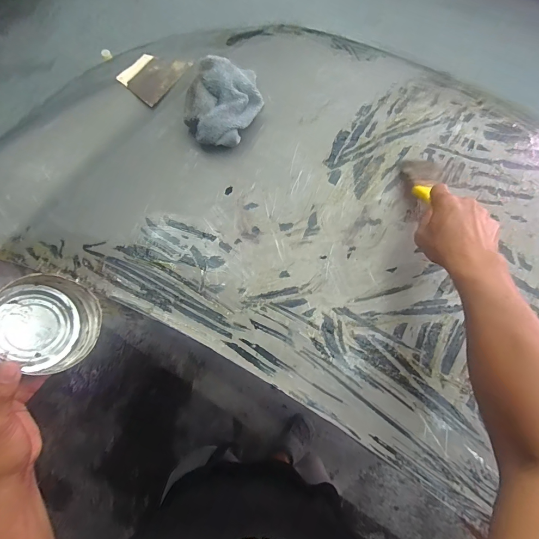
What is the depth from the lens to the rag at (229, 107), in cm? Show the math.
Edges: (223, 57), (223, 147)
Real span parallel to the image plane ≈ 15.6 cm
Span in the image = 147 − 57 = 90 px
Focal length ≈ 320 px
Depth = focal length × real span / span in the image = 320 × 15.6 / 90 = 55.5 cm
